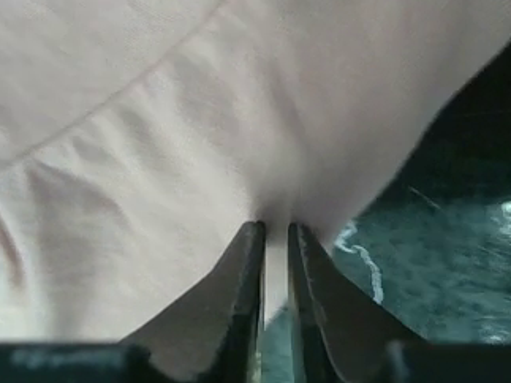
Along the gripper's pointing direction, the pink cloth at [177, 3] lies ahead of the fingertips by 28 millimeters.
To line up with the pink cloth, the gripper must shift left.
